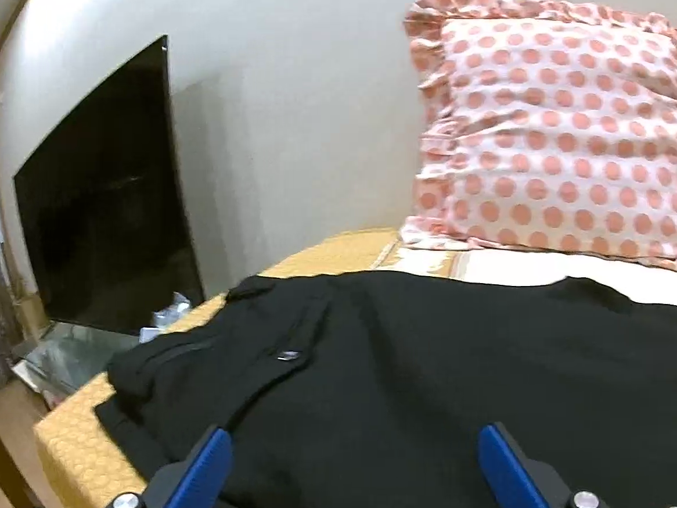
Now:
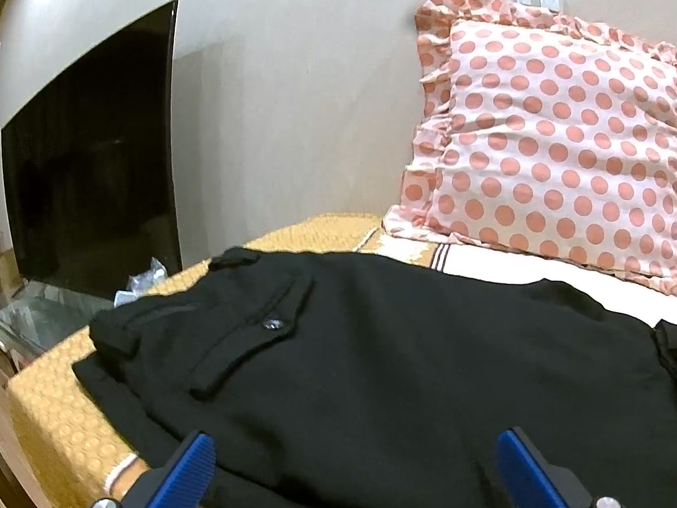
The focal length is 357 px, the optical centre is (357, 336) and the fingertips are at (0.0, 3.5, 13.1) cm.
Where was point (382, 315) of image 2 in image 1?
[402, 335]
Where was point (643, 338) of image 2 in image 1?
[671, 328]
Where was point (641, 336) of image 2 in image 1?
[670, 326]
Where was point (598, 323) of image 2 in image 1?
[626, 317]
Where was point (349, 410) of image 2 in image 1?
[368, 439]
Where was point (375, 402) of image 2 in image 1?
[396, 428]
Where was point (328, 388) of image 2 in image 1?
[347, 418]
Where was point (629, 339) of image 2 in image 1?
[661, 329]
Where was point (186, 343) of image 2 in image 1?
[203, 382]
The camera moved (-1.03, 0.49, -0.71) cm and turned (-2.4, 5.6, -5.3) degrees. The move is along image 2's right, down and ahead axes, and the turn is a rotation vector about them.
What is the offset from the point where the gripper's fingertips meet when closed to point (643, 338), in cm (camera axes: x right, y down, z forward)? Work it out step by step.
Match in image 1: (671, 328)
Lens distortion: too large to triangulate
Depth ≈ 21.3 cm
Right of the camera ≈ 22.4 cm
Down from the camera ≈ 0.2 cm
Offset = (right, down, depth) − fingertips = (22.4, 0.2, 21.3) − (0.0, 3.5, 13.1) = (22.4, -3.3, 8.2) cm
Between the fingers? no
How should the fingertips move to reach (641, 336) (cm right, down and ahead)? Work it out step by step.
Match in image 1: (670, 326)
Lens distortion: too large to triangulate
Depth ≈ 21.6 cm
Right of the camera ≈ 22.5 cm
Down from the camera ≈ 0.1 cm
Offset = (right, down, depth) − fingertips = (22.5, 0.1, 21.6) − (0.0, 3.5, 13.1) = (22.5, -3.4, 8.5) cm
Between the fingers? no
